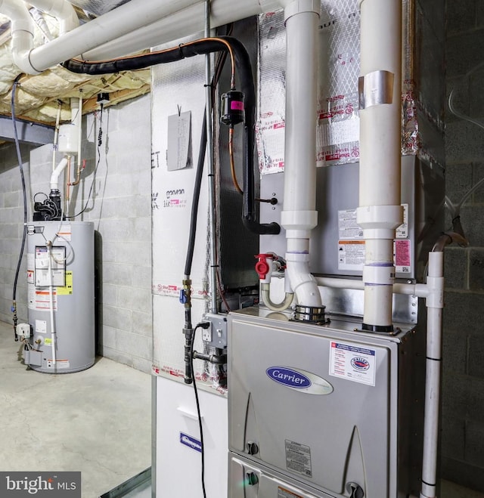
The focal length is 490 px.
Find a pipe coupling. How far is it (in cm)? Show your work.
Position in the image: (379, 221)
Edges: (356, 221), (402, 219)
Size in the image = √((402 − 356)² + (221 − 219)²) = 46 px
Real size ≈ 10.8 cm
Distance = focal length × real size / size in the image = 490 × 10.8 / 46 = 115.0 cm
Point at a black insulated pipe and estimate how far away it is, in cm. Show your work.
Position in the image: (244, 88)
Edges: (156, 53), (279, 231)
Size in the image = √((279 − 156)² + (231 − 53)²) = 216 px
Real size ≈ 62.7 cm
Distance = focal length × real size / size in the image = 490 × 62.7 / 216 = 142.2 cm
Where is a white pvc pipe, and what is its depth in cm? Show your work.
Position in the image: (51, 307)
Edges: (49, 241), (54, 366)
Size in the image = √((54 − 49)² + (366 − 241)²) = 125 px
Real size ≈ 83.1 cm
Distance = focal length × real size / size in the image = 490 × 83.1 / 125 = 325.8 cm
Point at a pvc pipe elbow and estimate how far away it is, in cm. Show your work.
Position in the image: (302, 282)
Edges: (289, 254), (316, 307)
Size in the image = √((316 − 289)² + (307 − 254)²) = 59 px
Real size ≈ 15.5 cm
Distance = focal length × real size / size in the image = 490 × 15.5 / 59 = 128.7 cm
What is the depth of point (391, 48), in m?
1.14
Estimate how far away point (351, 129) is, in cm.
131.9
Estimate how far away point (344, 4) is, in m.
1.33
